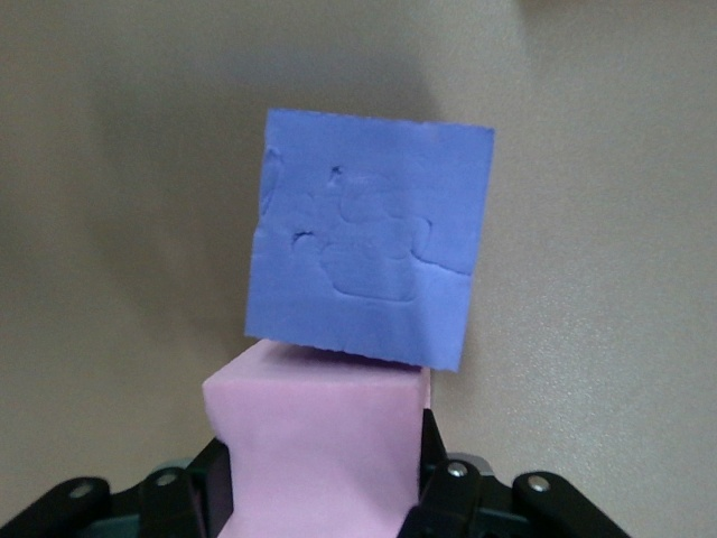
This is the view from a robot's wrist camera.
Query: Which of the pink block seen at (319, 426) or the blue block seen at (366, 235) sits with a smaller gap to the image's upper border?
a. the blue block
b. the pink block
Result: a
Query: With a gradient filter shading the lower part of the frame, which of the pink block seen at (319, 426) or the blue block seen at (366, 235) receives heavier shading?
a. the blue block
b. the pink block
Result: b
